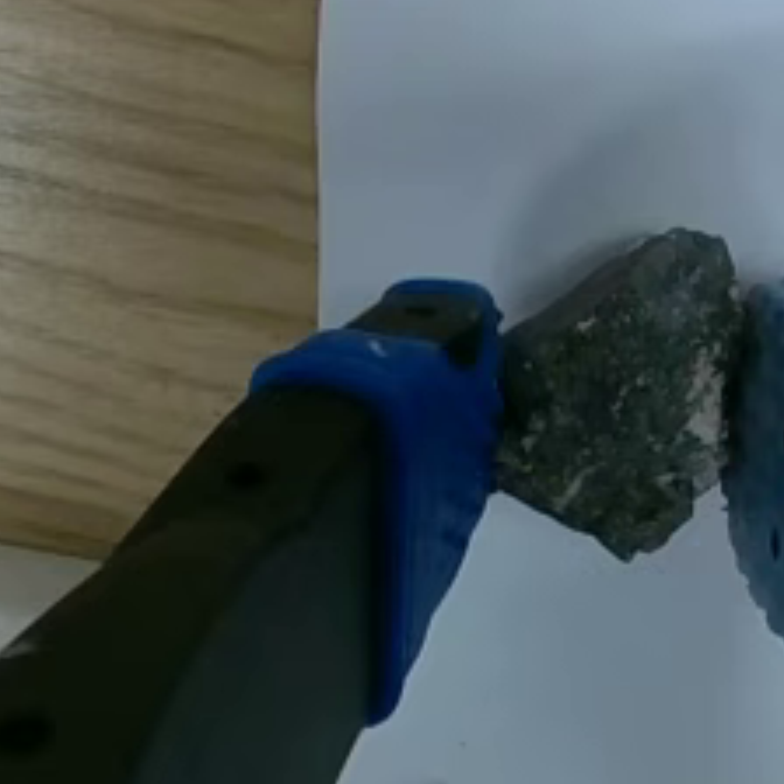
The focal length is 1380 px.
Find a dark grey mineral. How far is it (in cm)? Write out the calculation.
Position in the image: (614, 379)
Endpoints: (504, 373), (722, 403)
Span in the image = sqrt((722 - 504)^2 + (403 - 373)^2) = 220 px
Real span: about 2.1 cm
Depth = focal length * real span / span in the image = 1380 * 2.1 / 220 = 13.2 cm
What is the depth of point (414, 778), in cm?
14.8
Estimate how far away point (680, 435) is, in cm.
13.2
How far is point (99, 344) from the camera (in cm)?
13.1
